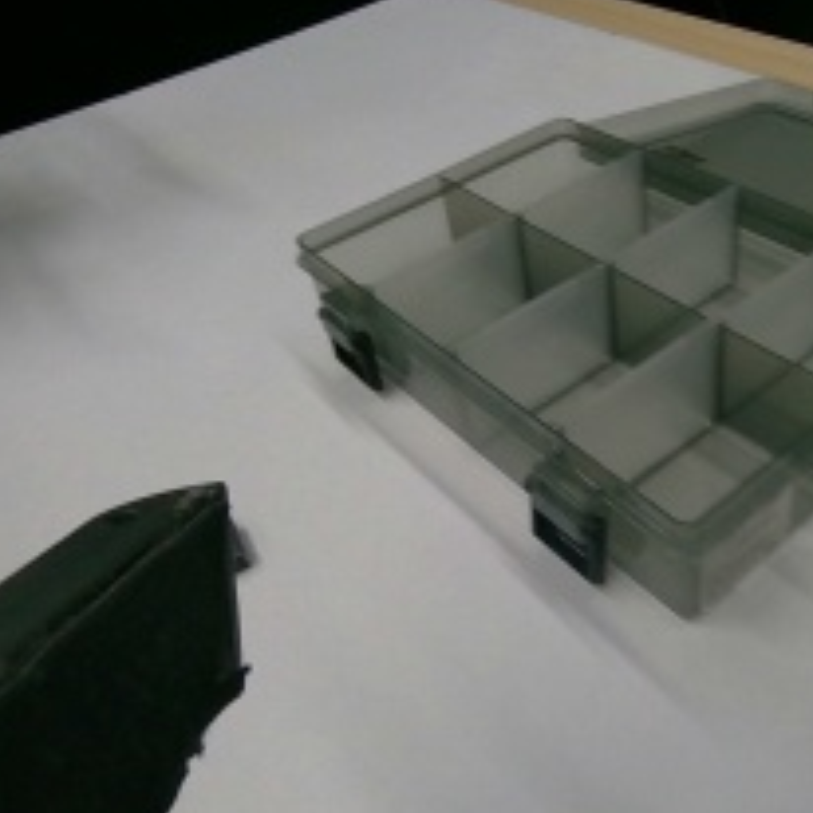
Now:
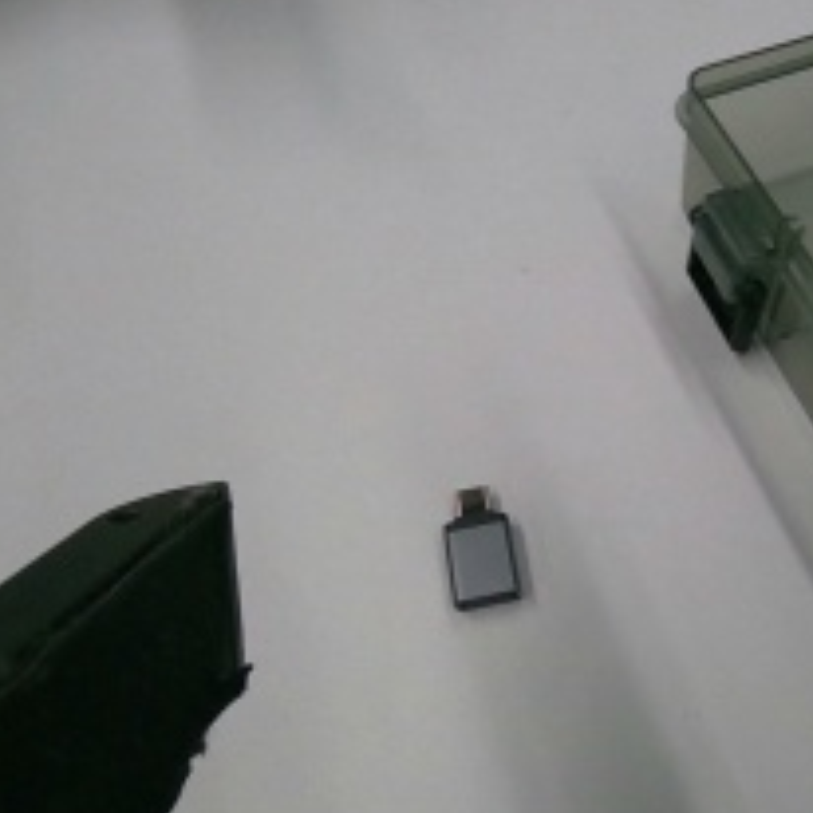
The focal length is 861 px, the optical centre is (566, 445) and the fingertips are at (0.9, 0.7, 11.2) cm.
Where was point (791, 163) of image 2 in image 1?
[382, 274]
